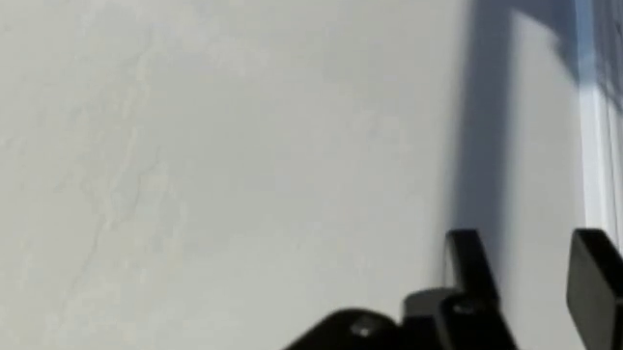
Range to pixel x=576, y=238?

About 0.158 m.

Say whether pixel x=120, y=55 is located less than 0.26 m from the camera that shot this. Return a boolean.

False

